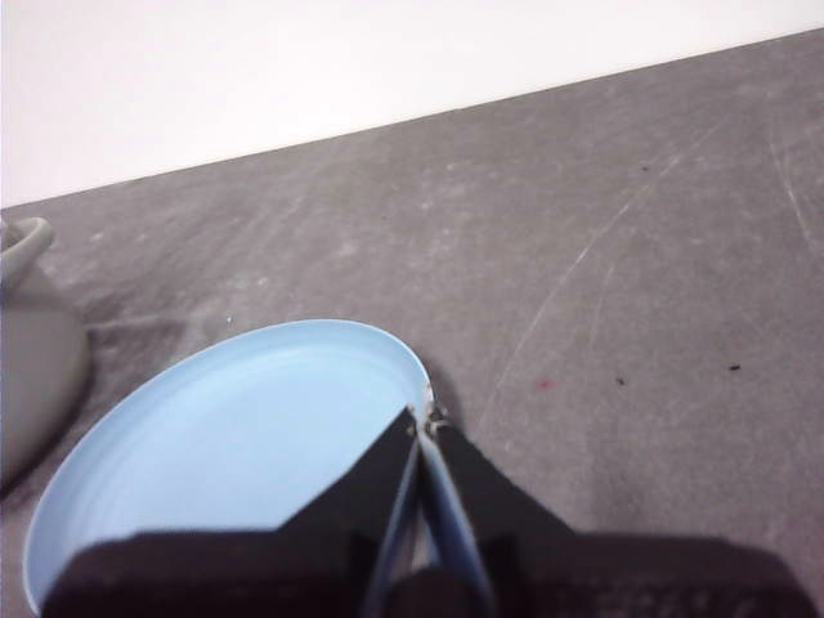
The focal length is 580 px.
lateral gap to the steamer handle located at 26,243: left by 0.21 metres
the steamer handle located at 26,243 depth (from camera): 0.31 metres
